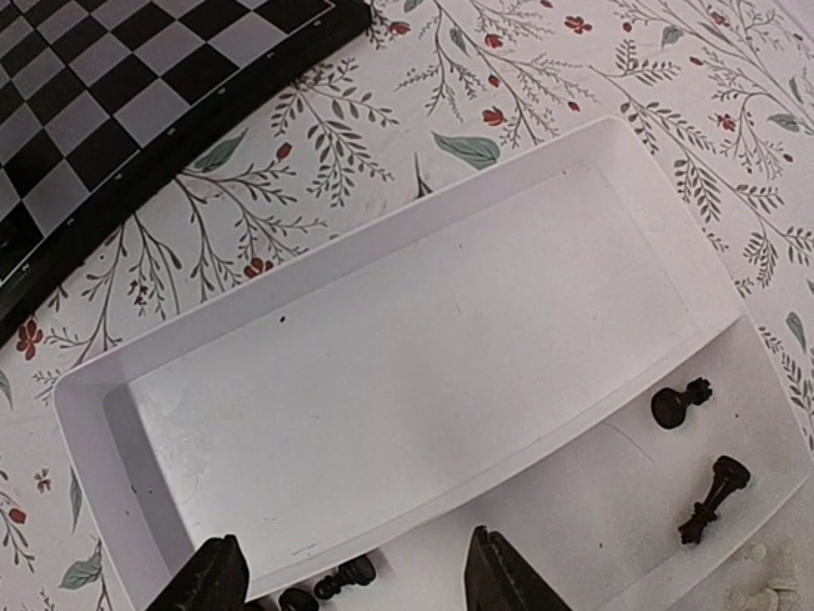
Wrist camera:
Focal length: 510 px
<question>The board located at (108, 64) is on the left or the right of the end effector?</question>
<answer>left</answer>
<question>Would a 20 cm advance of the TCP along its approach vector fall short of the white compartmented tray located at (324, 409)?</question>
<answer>no</answer>
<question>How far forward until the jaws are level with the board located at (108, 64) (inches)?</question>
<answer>8.3 in</answer>
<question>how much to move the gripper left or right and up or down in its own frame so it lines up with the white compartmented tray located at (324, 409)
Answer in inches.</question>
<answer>left by 0.4 in and down by 1.4 in</answer>
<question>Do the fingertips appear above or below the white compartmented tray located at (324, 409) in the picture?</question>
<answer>below</answer>
